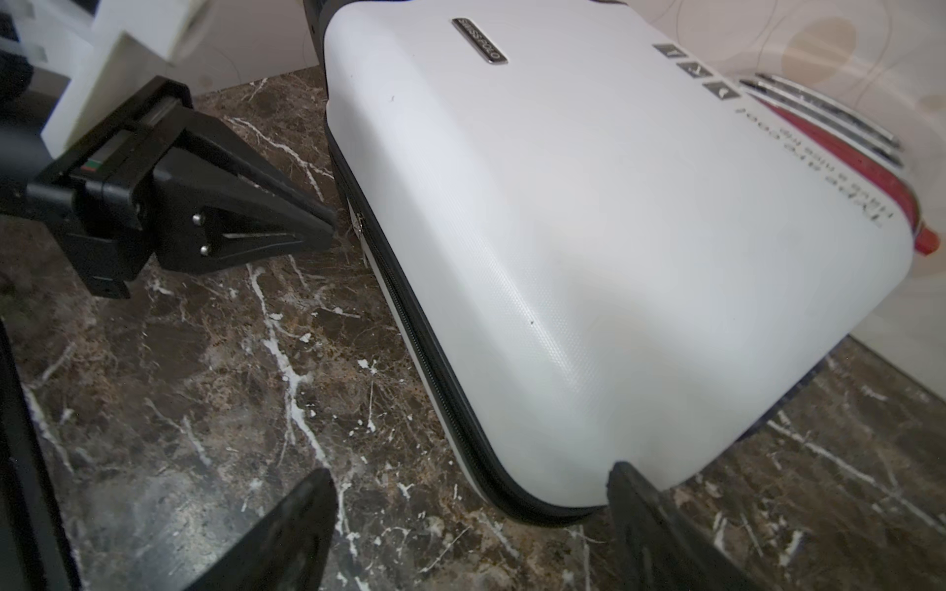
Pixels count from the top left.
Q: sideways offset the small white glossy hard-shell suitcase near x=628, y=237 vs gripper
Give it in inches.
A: right 2.7 in
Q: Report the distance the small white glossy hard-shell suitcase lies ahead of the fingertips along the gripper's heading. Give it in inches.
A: 3.1 in
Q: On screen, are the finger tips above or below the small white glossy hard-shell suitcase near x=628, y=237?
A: below
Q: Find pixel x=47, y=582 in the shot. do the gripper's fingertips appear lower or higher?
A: higher
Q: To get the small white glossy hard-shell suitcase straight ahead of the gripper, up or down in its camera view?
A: up
